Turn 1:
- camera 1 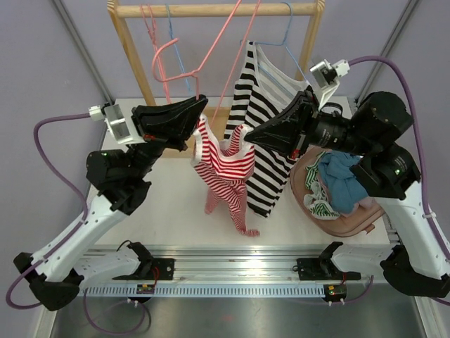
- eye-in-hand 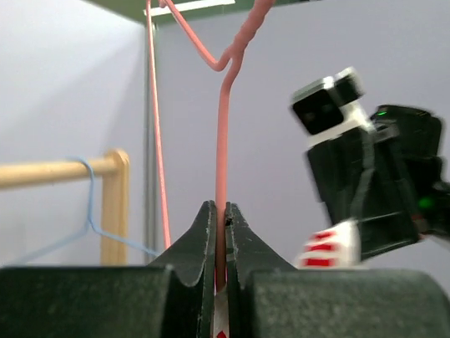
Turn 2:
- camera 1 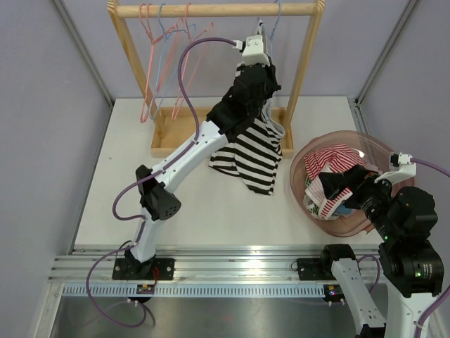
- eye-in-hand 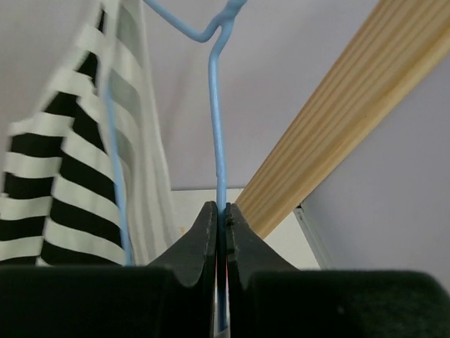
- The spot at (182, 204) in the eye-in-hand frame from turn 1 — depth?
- 0.993 meters
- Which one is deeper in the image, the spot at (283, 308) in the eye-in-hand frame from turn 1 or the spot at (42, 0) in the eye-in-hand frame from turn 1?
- the spot at (42, 0) in the eye-in-hand frame from turn 1
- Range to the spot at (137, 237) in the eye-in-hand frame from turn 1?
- 1.011 meters
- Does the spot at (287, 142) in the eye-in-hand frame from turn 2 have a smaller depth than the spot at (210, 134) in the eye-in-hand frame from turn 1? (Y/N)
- Y
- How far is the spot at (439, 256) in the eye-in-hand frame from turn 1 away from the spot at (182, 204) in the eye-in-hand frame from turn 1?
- 0.670 meters
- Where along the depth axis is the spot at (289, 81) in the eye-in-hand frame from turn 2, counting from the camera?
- 0.543 meters
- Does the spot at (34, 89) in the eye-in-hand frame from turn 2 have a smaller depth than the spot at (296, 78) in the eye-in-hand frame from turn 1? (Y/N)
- Y
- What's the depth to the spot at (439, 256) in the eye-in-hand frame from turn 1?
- 0.691 meters
